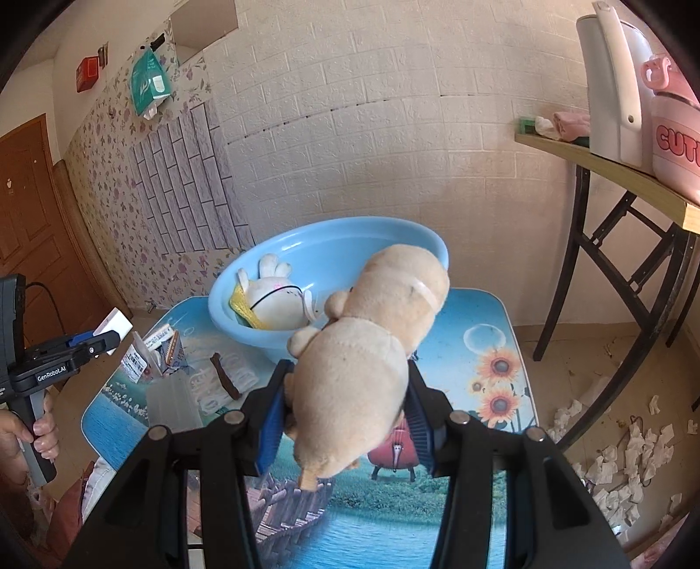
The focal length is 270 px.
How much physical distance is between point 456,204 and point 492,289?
0.315 m

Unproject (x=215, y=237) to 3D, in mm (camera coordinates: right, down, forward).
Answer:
(-535, -236, 980)

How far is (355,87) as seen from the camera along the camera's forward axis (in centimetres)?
55.1

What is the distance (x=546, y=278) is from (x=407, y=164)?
577 millimetres

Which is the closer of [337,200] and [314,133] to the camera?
[314,133]

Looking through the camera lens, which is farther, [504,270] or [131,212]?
[131,212]

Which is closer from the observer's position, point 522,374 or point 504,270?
point 522,374

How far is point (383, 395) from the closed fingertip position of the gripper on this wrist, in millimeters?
42

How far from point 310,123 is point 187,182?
571 millimetres

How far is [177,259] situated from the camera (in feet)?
3.707

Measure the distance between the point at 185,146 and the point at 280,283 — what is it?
0.885 meters

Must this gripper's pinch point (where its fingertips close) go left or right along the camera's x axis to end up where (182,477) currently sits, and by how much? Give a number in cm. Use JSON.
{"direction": "left", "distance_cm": 5.1}

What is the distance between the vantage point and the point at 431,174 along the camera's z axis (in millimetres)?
649

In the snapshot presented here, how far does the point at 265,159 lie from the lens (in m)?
0.737

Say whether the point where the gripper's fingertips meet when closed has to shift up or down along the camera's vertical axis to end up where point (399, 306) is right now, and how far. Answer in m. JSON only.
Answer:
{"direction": "up", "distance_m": 0.032}

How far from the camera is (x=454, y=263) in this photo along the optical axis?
0.784 metres

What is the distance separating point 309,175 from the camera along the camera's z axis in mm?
742

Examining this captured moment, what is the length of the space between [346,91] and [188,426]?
0.770 meters

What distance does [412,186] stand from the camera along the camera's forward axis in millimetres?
683

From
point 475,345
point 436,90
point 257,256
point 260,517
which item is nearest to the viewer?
point 260,517

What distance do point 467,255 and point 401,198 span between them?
0.263 m

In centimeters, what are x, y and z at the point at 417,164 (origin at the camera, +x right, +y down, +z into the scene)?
(18.7, -34.9, 64.3)

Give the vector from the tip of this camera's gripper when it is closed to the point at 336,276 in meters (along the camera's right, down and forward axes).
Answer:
(-0.016, -0.064, 0.259)

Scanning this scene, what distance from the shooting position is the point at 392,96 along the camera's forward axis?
54.5cm

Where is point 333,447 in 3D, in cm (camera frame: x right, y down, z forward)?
(-0.5, 5.0, 7.8)

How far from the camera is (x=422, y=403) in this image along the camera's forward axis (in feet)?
0.274

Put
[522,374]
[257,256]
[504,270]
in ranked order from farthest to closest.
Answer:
[504,270] > [257,256] > [522,374]
